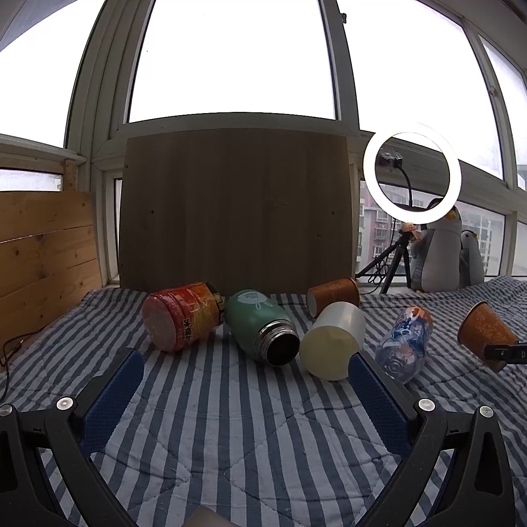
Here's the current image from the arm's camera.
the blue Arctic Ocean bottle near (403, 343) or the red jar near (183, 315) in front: The blue Arctic Ocean bottle.
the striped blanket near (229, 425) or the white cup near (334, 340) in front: The striped blanket.
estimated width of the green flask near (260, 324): 7cm.
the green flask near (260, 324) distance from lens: 29cm.
